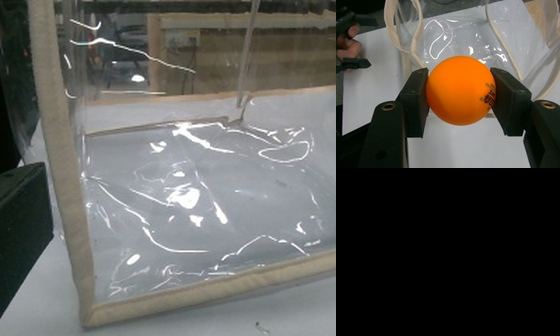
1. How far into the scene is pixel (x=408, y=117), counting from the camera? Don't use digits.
eight centimetres
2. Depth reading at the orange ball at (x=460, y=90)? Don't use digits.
nine centimetres
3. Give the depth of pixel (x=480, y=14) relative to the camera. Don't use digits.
forty-one centimetres
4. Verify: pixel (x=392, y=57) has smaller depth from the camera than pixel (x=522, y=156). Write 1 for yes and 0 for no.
0
